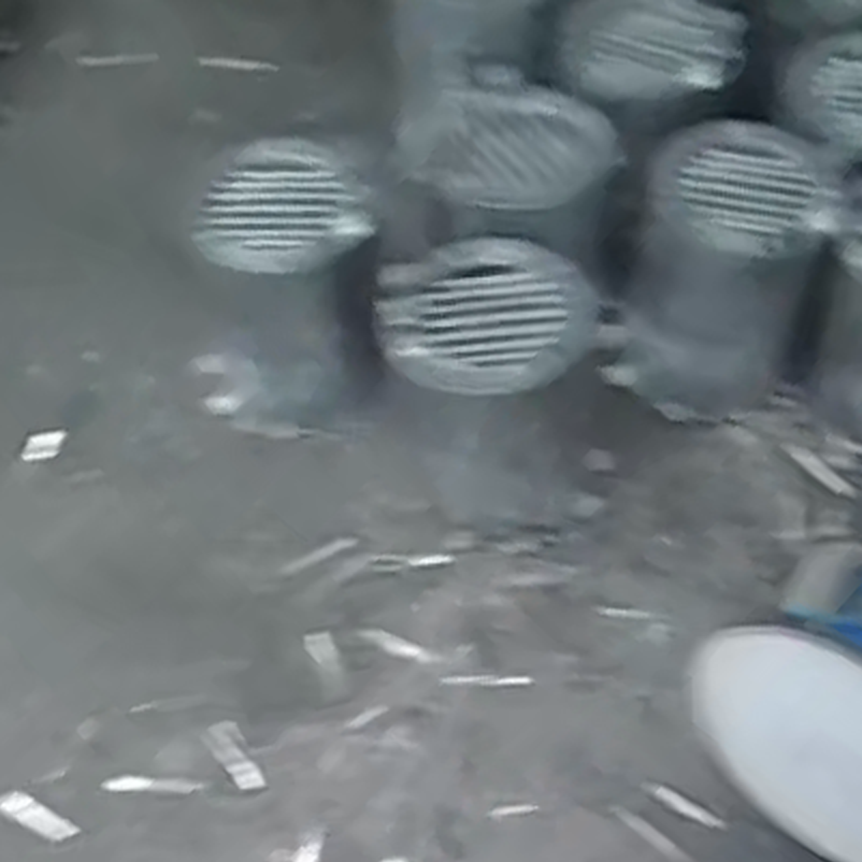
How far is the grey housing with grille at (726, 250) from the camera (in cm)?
62.3
